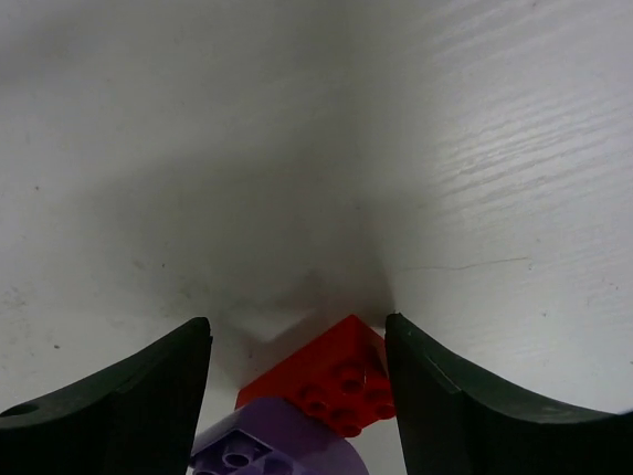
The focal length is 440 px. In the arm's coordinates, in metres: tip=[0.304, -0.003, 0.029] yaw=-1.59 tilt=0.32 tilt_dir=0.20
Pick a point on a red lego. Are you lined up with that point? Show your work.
Red lego: at (336, 380)
Spot straight below the gripper: (298, 316)
Gap right in the picture ≈ 0.014 m
Gap up in the picture ≈ -0.010 m
Picture right, in the arm's axes = (cos(yaw), sin(yaw)) = (cos(-1.59), sin(-1.59)) = (-0.019, -1.000)
Picture up, in the arm's axes = (-sin(yaw), cos(yaw)) = (1.000, -0.019)
Move = gap right · picture right + gap up · picture up = 0.014 · (-0.019, -1.000) + (-0.010) · (1.000, -0.019) = (-0.010, -0.014) m
New position = tip + move = (0.304, -0.003) + (-0.010, -0.014) = (0.294, -0.017) m
Distance to move = √((-0.010)² + (-0.014)²) = 0.017 m
Lined up (within 0.02 m)? 0.017 < 0.02, so yes
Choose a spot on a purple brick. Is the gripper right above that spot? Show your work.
Purple brick: at (280, 458)
Spot straight below the gripper: (298, 316)
Gap right in the picture ≈ -0.003 m
Gap up in the picture ≈ -0.030 m
Picture right, in the arm's axes = (cos(yaw), sin(yaw)) = (cos(-1.59), sin(-1.59)) = (-0.019, -1.000)
Picture up, in the arm's axes = (-sin(yaw), cos(yaw)) = (1.000, -0.019)
Move = gap right · picture right + gap up · picture up = -0.003 · (-0.019, -1.000) + (-0.030) · (1.000, -0.019) = (-0.030, 0.004) m
New position = tip + move = (0.304, -0.003) + (-0.030, 0.004) = (0.274, 0.001) m
Distance to move = √((-0.030)² + 0.004²) = 0.030 m
Lined up (within 0.02 m)? 0.030 ≥ 0.02, so no
